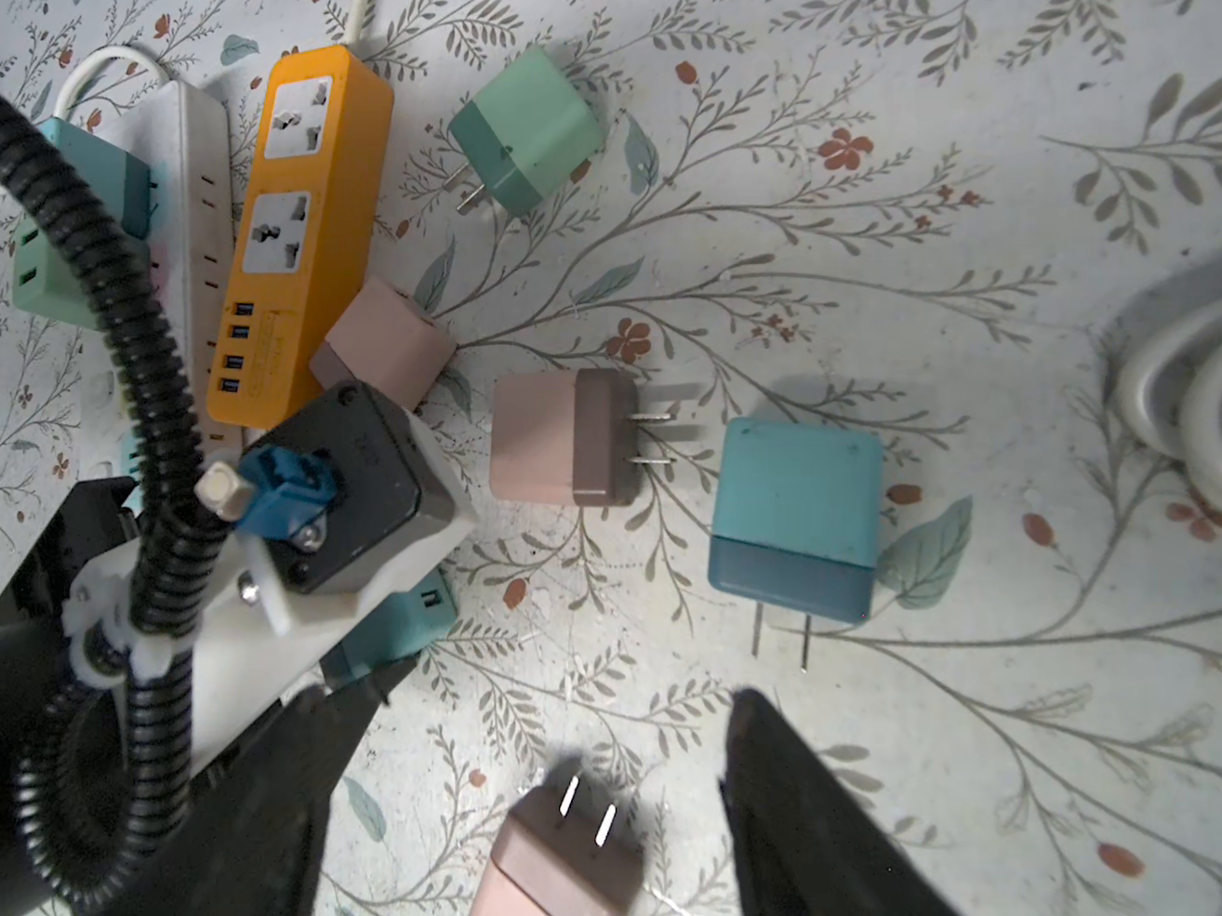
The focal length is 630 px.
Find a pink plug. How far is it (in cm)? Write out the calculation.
Position in the image: (563, 870)
Edges: (490, 856), (641, 856)
Size in the image = 641 - 490 = 151 px
Physical size: about 4.6 cm
Depth = focal length * physical size / size in the image = 630 * 4.6 / 151 = 19.2 cm
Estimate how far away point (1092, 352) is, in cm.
16.9
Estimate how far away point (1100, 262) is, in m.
0.17
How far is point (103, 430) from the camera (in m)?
0.35
